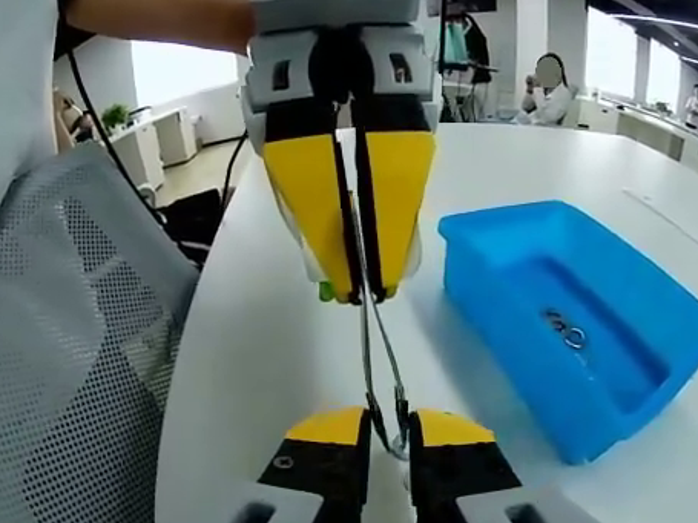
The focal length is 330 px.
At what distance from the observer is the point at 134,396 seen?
0.565 ft

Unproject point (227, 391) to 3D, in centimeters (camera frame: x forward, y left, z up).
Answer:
(16.7, 7.1, -7.4)

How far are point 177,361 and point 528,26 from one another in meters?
4.582

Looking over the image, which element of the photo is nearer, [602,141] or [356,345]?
[356,345]

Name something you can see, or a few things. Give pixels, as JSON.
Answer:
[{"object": "tweezers", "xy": [373, 350]}]

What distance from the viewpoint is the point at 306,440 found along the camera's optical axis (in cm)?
8.2

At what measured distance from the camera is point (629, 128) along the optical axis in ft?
6.224

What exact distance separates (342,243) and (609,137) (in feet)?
3.572

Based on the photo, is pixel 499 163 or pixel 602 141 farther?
pixel 602 141

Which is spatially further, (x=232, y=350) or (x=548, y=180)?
(x=548, y=180)

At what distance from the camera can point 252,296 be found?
237 millimetres

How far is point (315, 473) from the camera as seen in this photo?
0.220 feet

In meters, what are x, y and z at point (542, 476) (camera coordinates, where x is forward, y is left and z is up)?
(0.105, -0.085, -0.100)

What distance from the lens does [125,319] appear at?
0.198 metres

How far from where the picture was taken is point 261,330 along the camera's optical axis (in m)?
0.206

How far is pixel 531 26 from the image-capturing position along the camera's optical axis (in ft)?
9.032

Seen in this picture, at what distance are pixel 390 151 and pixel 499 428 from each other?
0.136 metres

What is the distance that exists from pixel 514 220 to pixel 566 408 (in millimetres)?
144
